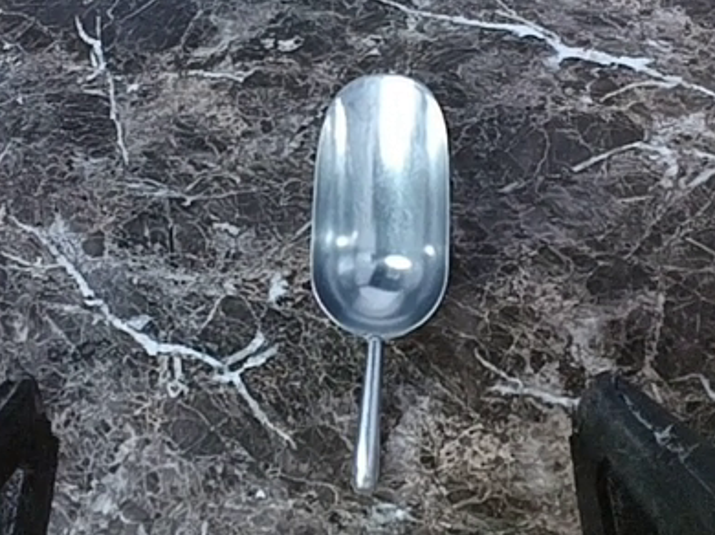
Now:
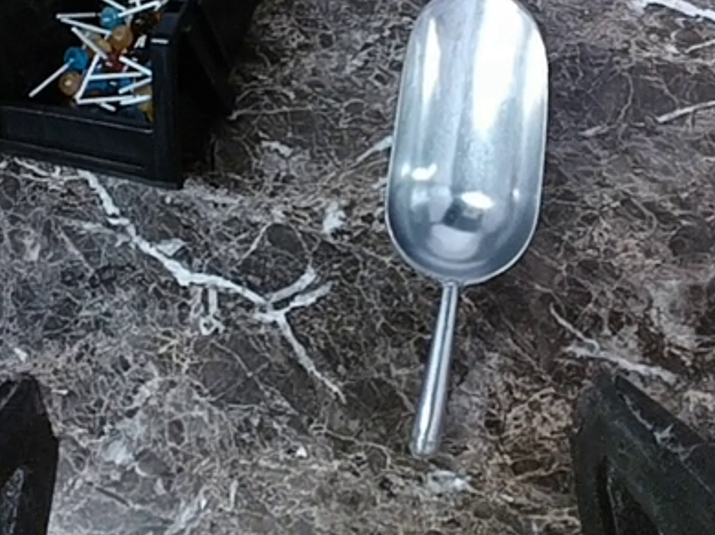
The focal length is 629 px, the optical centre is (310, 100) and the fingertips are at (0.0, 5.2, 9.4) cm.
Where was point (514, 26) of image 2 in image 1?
[416, 103]
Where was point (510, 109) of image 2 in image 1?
[421, 178]
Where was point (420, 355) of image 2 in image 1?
[358, 403]
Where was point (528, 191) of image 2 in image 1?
[440, 251]
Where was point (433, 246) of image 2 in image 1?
[360, 306]
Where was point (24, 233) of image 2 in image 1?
[13, 318]
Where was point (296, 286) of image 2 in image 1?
[248, 349]
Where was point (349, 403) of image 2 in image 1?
[299, 449]
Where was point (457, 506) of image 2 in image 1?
[400, 534]
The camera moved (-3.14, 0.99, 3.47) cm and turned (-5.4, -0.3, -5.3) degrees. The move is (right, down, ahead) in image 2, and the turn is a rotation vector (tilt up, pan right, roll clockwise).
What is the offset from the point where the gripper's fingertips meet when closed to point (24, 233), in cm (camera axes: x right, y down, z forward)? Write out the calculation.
In image 1: (13, 318)
Lens distortion: too large to triangulate
Depth ~ 29.4 cm
Right of the camera ~ -14.6 cm
Down from the camera ~ 6.8 cm
Offset = (right, down, depth) - fingertips = (-14.6, 6.8, 29.4) - (0.0, 5.2, 9.4) = (-14.6, 1.6, 20.0) cm
Between the fingers? no
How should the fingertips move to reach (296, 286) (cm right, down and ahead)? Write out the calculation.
In image 1: (248, 349)
Lens distortion: too large to triangulate
Depth ~ 25.6 cm
Right of the camera ~ -0.6 cm
Down from the camera ~ 7.8 cm
Offset = (right, down, depth) - fingertips = (-0.6, 7.8, 25.6) - (0.0, 5.2, 9.4) = (-0.6, 2.6, 16.2) cm
Between the fingers? no
